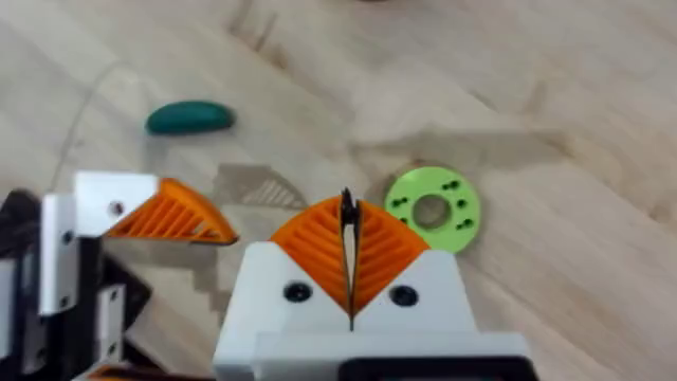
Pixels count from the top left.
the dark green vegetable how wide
3.3 centimeters
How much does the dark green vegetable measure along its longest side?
8.5 centimeters
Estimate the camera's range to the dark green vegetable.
37.6 centimeters
